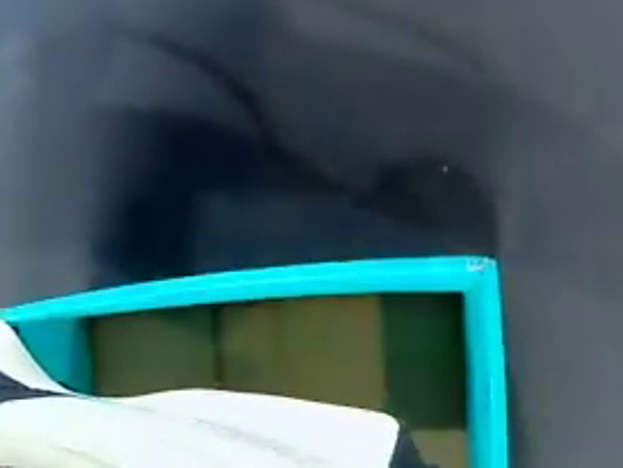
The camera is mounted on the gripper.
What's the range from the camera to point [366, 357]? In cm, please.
37.3 centimeters
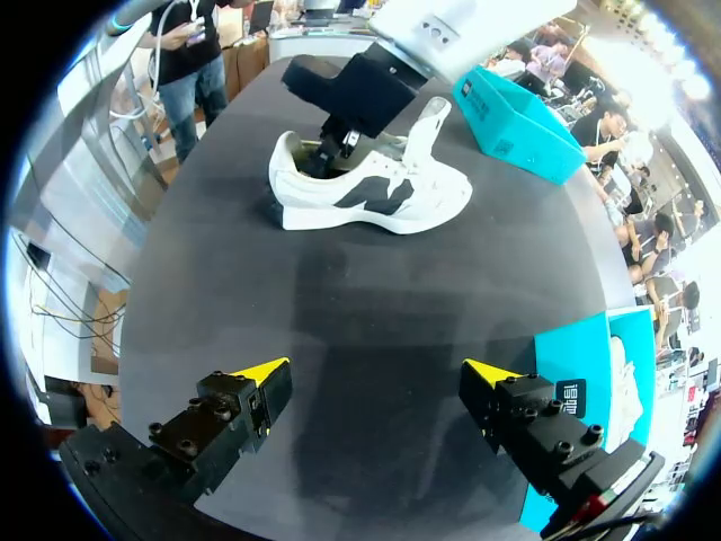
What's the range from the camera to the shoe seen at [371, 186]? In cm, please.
25.9 centimeters
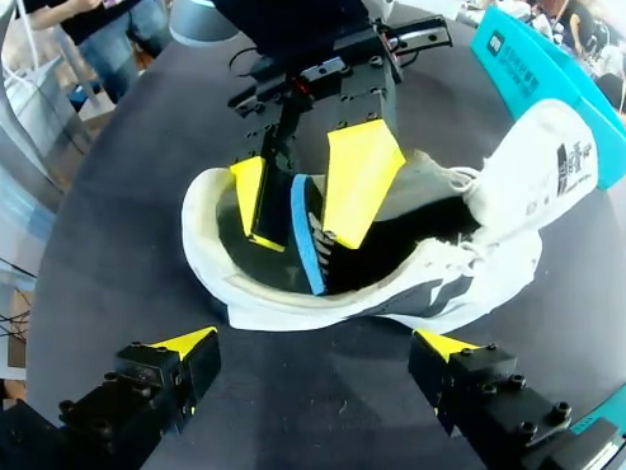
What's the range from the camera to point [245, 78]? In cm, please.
31.3 centimeters
